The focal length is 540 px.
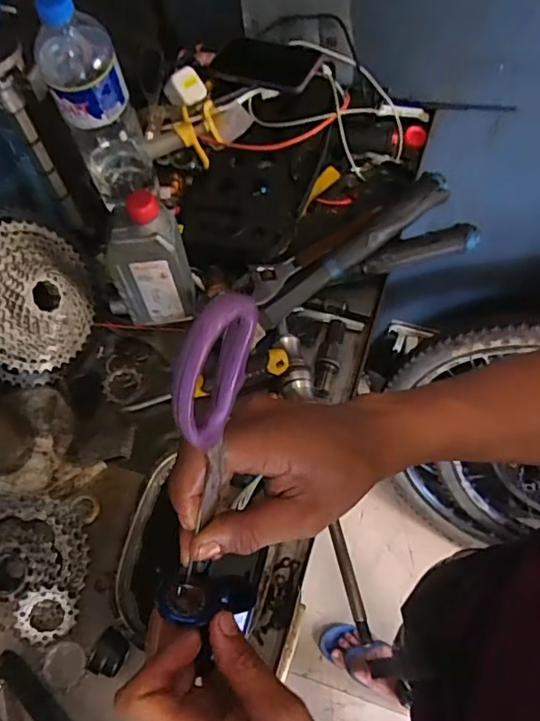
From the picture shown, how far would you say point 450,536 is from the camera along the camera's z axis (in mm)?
1328

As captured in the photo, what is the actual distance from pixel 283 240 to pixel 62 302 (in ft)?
0.908

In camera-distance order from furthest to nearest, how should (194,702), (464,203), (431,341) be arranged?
(431,341) → (464,203) → (194,702)

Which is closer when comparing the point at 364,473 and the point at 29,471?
the point at 364,473

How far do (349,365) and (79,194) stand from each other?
416 millimetres

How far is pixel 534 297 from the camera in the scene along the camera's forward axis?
42.33 inches

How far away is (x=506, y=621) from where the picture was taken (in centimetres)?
36.8

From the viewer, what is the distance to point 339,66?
32.64 inches

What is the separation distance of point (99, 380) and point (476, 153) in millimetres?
668

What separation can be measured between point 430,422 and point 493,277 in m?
0.831

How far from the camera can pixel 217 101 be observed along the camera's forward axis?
798mm

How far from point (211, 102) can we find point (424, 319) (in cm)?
71.1

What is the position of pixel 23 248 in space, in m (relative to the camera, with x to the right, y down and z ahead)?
(-0.273, -0.118, 0.587)

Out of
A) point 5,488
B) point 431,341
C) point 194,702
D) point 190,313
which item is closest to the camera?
point 194,702

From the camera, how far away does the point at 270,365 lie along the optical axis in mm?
589

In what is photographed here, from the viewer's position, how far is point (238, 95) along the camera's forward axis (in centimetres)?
79.3

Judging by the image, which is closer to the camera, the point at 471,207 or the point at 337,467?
the point at 337,467

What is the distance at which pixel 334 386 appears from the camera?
0.635 m

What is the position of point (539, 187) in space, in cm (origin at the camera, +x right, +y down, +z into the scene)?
(41.9, -26.2, 90.7)

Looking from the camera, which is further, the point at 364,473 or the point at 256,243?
the point at 256,243

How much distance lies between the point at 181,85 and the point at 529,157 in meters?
0.527

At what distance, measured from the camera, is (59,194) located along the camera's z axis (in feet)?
1.994

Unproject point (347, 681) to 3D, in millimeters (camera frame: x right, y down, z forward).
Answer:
(174, 741, 1163)
